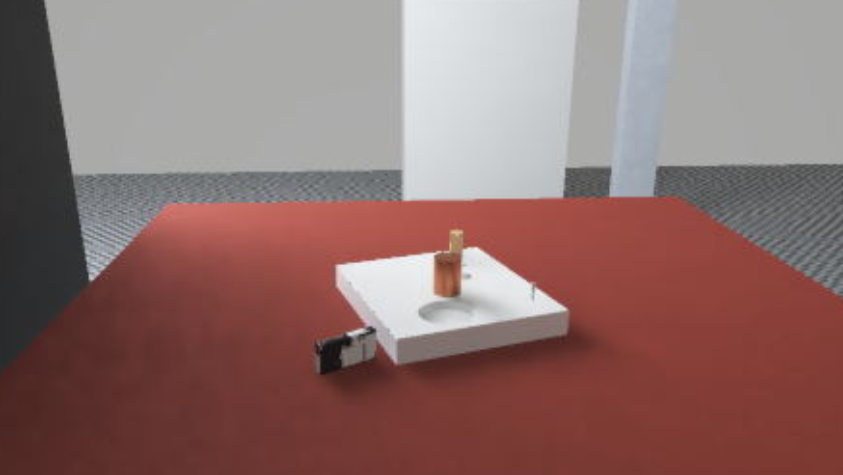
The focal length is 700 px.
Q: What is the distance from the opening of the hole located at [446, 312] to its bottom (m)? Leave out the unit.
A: 0.008
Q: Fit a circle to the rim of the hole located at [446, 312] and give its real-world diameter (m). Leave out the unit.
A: 0.051
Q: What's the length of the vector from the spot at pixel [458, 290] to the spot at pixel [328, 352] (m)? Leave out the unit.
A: 0.152
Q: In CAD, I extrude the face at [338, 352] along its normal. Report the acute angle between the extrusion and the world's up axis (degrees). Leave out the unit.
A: 89
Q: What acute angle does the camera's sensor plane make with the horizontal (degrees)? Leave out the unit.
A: 72
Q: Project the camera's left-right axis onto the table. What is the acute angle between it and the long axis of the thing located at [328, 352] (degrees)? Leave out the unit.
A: 36
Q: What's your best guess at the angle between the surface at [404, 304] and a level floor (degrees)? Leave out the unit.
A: 0
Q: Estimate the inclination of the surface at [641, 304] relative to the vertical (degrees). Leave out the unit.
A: 90
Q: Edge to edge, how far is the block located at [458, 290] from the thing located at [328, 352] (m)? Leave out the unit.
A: 0.012
